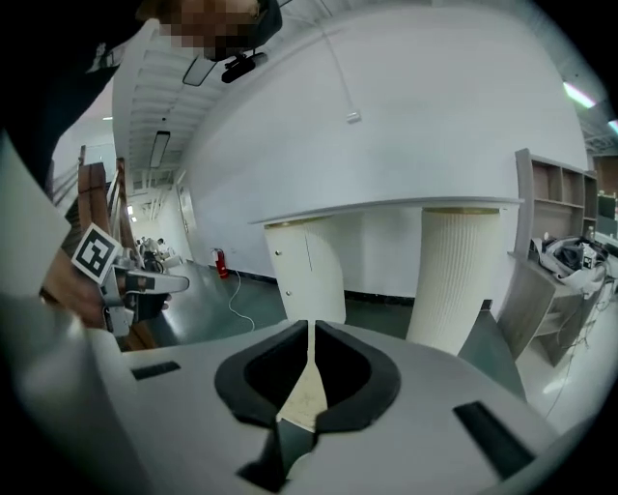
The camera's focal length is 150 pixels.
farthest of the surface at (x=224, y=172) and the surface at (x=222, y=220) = The surface at (x=222, y=220).
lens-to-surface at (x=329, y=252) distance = 69cm.
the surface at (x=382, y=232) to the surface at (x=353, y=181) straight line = 37cm.
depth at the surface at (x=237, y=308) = 120cm.
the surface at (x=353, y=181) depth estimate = 86cm.
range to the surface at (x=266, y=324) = 98cm.
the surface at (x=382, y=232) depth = 87cm.
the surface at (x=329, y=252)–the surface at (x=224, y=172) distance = 157cm.
